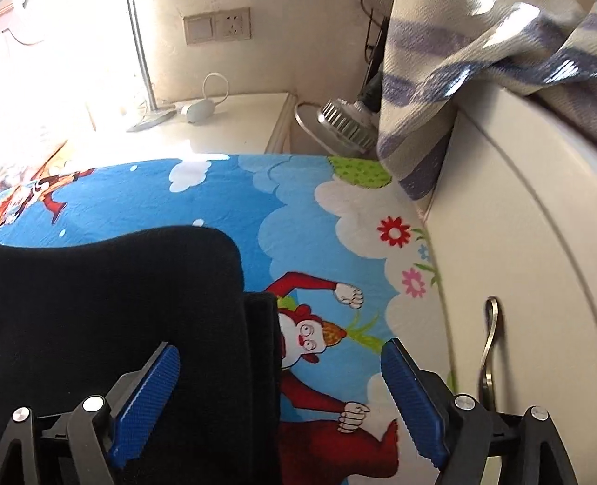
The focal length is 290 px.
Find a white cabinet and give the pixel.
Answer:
(538, 286)

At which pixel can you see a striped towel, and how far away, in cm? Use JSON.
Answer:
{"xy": [491, 68], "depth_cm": 13.5}

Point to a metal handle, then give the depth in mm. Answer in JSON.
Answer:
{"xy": [490, 346], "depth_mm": 132}

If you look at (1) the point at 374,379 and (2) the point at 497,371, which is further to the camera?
(1) the point at 374,379

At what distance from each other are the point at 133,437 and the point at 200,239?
11.0cm

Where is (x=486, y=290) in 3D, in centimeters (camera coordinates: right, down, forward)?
(13.1, 3.0, 16.6)

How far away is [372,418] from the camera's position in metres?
0.163

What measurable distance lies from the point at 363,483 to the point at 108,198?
429mm

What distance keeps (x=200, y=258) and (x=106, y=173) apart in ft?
1.213

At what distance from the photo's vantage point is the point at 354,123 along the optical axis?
1.428 ft

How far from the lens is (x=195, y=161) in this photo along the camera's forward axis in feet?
1.245

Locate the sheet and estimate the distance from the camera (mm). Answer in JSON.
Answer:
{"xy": [329, 220], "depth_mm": 294}

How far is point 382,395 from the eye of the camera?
0.175 m

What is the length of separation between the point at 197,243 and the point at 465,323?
19.8 centimetres

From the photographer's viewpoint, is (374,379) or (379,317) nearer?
(374,379)

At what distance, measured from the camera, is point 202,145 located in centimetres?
48.0

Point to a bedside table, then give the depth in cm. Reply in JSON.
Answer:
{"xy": [208, 123], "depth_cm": 55.4}

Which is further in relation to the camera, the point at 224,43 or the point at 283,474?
the point at 224,43

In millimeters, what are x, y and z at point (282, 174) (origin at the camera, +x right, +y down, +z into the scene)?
(-20, -85, 352)

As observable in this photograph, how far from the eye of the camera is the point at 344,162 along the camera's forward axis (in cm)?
37.4

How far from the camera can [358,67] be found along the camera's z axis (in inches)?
24.44

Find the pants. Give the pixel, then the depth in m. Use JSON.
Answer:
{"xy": [105, 333], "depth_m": 0.130}

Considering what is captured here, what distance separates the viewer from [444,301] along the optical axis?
229mm
